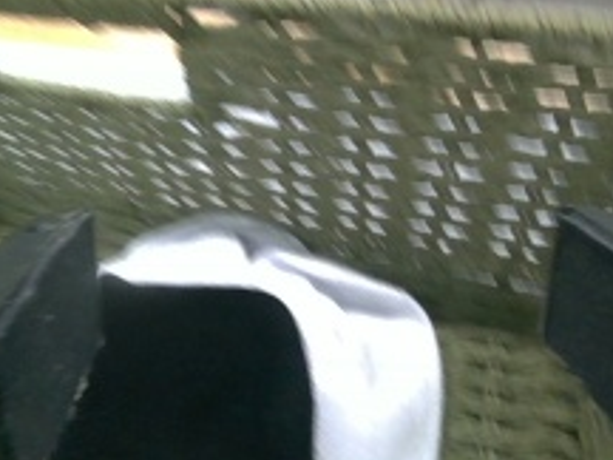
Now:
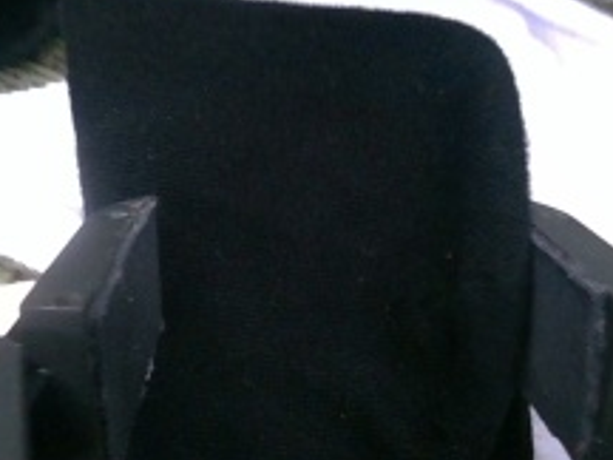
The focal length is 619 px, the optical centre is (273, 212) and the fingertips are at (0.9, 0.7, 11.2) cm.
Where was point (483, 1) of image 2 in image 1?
[289, 275]
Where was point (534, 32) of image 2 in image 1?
[321, 291]
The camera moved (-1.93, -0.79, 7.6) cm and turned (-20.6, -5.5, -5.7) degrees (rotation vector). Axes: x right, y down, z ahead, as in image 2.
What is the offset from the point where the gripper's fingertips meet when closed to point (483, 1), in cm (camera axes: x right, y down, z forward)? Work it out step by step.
In image 1: (289, 275)
Lens distortion: small
Without the rotation = (289, 275) rotated by (20.6, 5.5, 5.7) degrees = (356, 53)
Disparity in x = 356 - 483 = -127 px
Pixels from centre = 356 - 273 = 83 px
Depth = (focal length × move right - pixels from centre × move ahead) / disparity = (619 × (-1.93) - 83 × 7.6) / (-127) = (-1194.67 - 630.8) / (-127) = -1825.47 / (-127) = 14.4 cm
Right of the camera = (x - centre x) × depth / focal length = (483 - 273) × 14.4 / 619 = 4.9 cm
Down from the camera = (y - centre y) × depth / focal length = (1 - 212) × 14.4 / 619 = -4.9 cm
Offset = (right, down, depth) - fingertips = (4.9, -4.9, 14.4) - (0.9, 0.7, 11.2) = (4.0, -5.6, 3.2) cm
Between the fingers? no
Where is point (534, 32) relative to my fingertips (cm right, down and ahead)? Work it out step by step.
In image 1: (321, 291)
Lens distortion: small
Without the rotation = (321, 291) rotated by (20.6, 5.5, 5.7) degrees = (386, 73)
Disparity in x = 386 - 534 = -148 px
Pixels from centre = 386 - 273 = 113 px
Depth = (focal length × move right - pixels from centre × move ahead) / disparity = (619 × (-1.93) - 113 × 7.6) / (-148) = (-1194.67 - 858.8) / (-148) = -2053.47 / (-148) = 13.9 cm
Right of the camera = (x - centre x) × depth / focal length = (534 - 273) × 13.9 / 619 = 5.9 cm
Down from the camera = (y - centre y) × depth / focal length = (32 - 212) × 13.9 / 619 = -4.0 cm
Offset = (right, down, depth) - fingertips = (5.9, -4.0, 13.9) - (0.9, 0.7, 11.2) = (5.0, -4.7, 2.7) cm
Between the fingers? no
